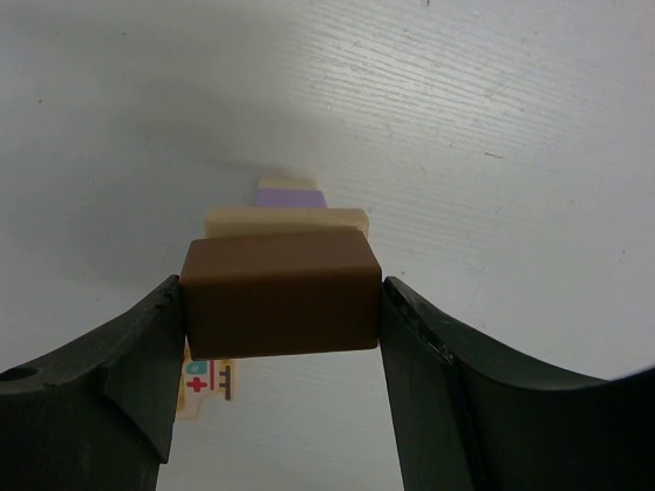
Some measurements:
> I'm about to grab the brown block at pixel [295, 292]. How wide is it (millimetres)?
37mm
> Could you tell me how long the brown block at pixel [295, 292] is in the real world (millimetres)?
56mm
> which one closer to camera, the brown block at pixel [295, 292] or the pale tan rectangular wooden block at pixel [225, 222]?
the brown block
